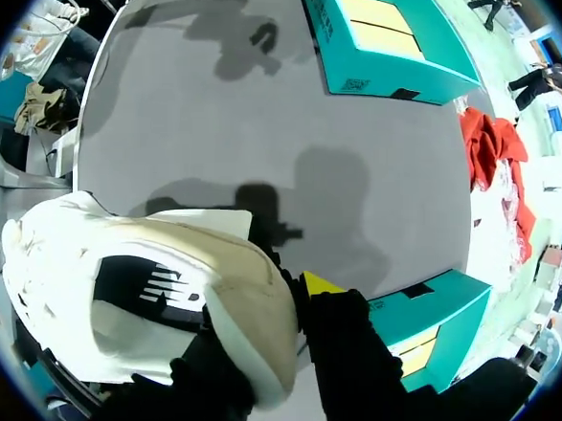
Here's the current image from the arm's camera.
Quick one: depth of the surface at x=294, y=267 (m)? 0.339 m
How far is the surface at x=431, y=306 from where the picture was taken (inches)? 10.2 in
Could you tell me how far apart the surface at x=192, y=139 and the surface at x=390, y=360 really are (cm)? 37.4 cm
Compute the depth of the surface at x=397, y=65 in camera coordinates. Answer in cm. 19.7 cm
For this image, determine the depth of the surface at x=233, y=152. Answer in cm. 32.1 cm
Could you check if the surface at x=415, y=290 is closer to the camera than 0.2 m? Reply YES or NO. NO
